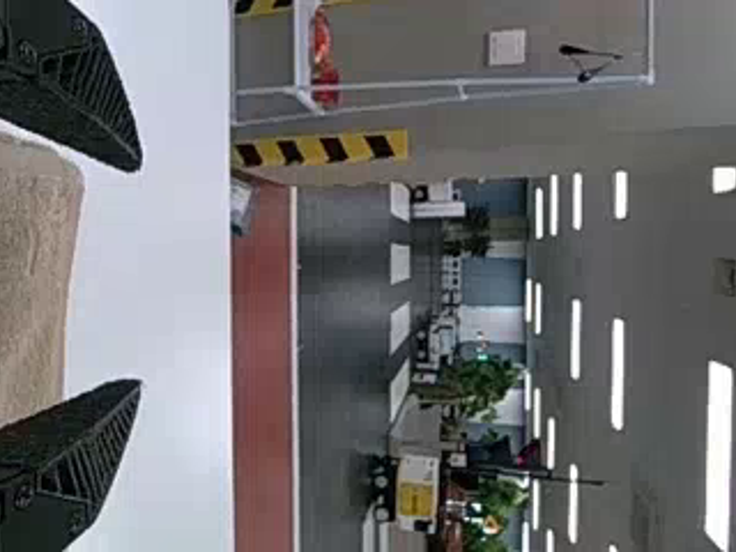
lens-to-surface at (727, 309) distance: 352 cm
the surface at (594, 465) depth: 705 cm
excess range of the surface at (396, 408) relative to the surface at (290, 235): 416 cm
far object the surface at (166, 307) vs the surface at (727, 120): the surface at (727, 120)
estimated depth of the surface at (307, 100): 173 cm
